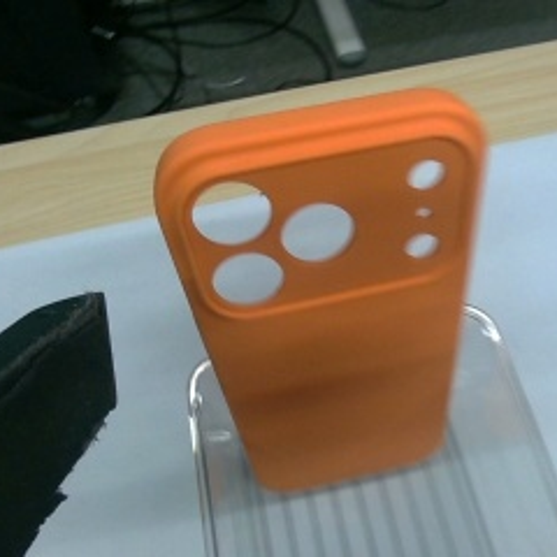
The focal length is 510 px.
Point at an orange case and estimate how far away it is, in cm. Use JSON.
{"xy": [333, 353], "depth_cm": 14.9}
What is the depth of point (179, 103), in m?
1.240
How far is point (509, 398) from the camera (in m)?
0.225
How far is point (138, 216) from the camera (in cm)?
30.5
